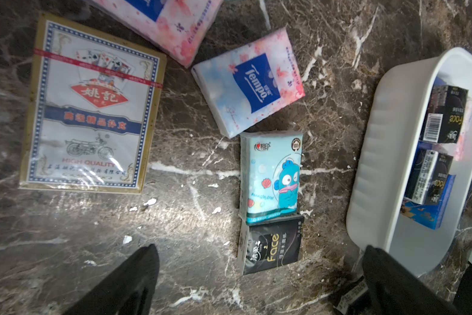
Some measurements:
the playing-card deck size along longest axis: 86mm
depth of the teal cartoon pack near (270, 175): 167mm
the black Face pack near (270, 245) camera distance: 191mm
